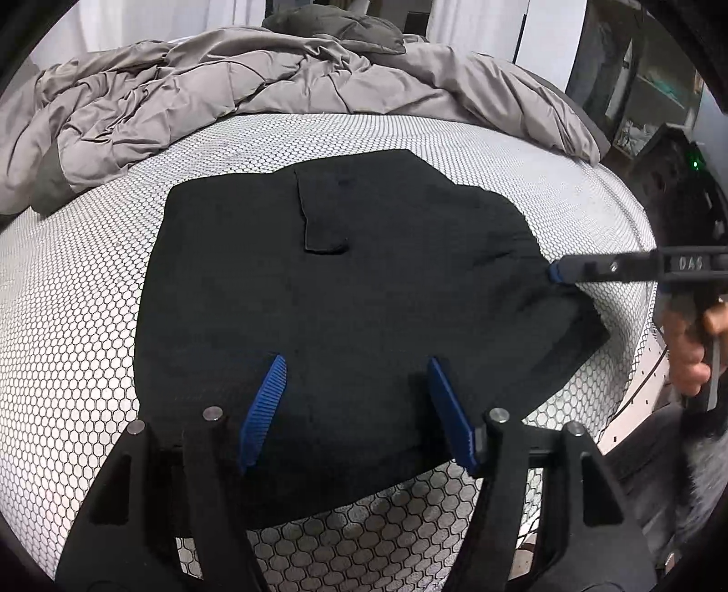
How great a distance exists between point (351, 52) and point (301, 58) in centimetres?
14.1

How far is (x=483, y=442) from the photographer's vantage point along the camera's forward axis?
6.7 cm

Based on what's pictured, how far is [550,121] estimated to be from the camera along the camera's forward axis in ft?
1.879

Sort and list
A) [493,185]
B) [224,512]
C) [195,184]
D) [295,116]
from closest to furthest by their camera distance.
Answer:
[224,512] < [195,184] < [493,185] < [295,116]

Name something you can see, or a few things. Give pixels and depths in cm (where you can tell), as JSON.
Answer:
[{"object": "crumpled grey comforter", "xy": [204, 82], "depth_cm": 45.9}, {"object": "honeycomb-patterned mattress", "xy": [91, 296]}]

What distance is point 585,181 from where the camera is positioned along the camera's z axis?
0.532 meters

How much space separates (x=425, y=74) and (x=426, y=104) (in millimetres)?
93

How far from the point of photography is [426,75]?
589mm

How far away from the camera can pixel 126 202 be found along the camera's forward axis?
0.294 metres

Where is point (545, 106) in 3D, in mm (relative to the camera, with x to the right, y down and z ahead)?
(567, -543, 560)

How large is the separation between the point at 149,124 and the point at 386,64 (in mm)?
623

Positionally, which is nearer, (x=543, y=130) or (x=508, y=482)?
(x=508, y=482)

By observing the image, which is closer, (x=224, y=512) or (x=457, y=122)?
(x=224, y=512)

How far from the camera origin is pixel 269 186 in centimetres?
26.1

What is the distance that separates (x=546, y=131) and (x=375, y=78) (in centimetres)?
51.9

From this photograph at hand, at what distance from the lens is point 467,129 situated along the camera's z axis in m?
0.613

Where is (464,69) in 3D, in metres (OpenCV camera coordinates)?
(0.303, -0.605, 0.559)

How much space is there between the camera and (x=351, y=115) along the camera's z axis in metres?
0.590
